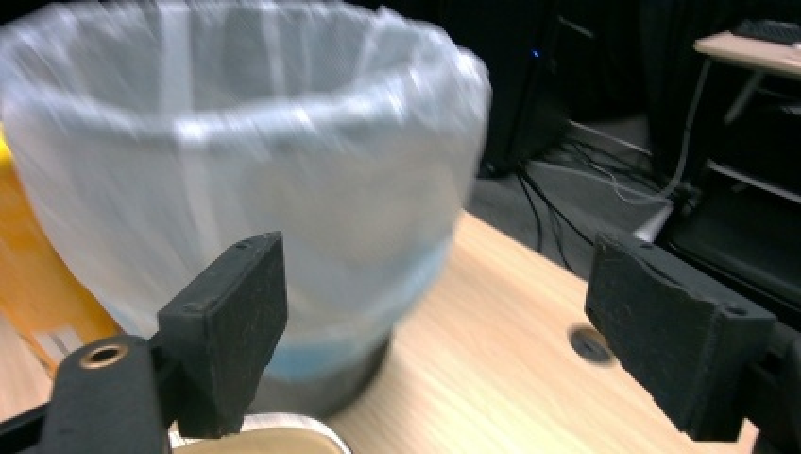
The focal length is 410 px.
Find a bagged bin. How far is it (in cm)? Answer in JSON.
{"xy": [235, 178], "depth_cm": 15.6}
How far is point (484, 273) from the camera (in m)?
0.499
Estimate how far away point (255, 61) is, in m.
0.333
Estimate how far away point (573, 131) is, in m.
2.273
